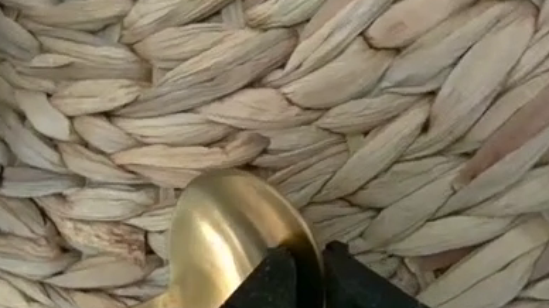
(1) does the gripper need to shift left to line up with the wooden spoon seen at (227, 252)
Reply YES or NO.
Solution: YES
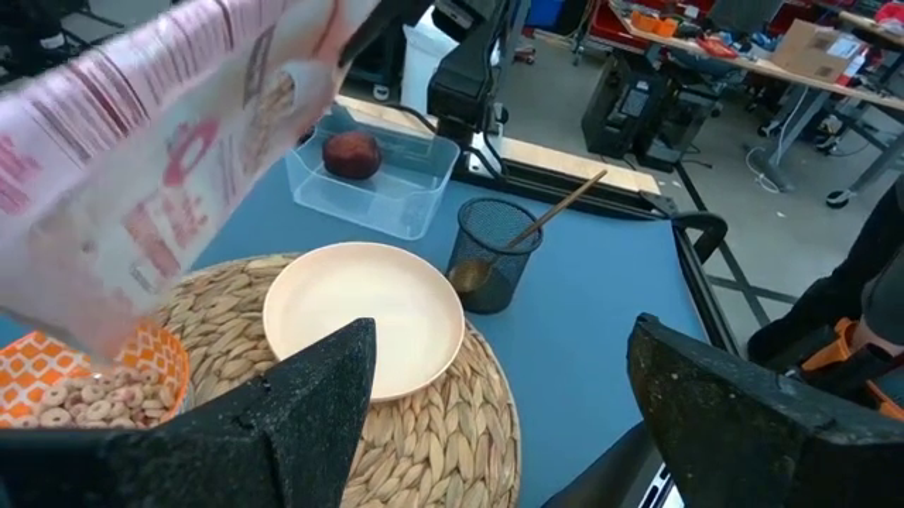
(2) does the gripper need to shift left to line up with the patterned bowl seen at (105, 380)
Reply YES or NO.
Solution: YES
